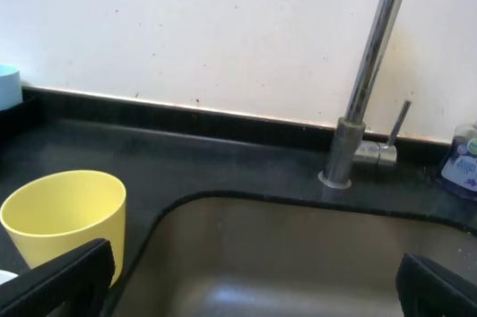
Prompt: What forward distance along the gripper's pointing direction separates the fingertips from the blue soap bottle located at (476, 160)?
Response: 25.4 cm

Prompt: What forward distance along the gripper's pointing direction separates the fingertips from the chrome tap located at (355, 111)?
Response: 25.8 cm

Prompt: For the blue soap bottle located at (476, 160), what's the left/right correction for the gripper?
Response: Right by 26.2 cm

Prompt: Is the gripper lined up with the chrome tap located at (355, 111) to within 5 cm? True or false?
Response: False

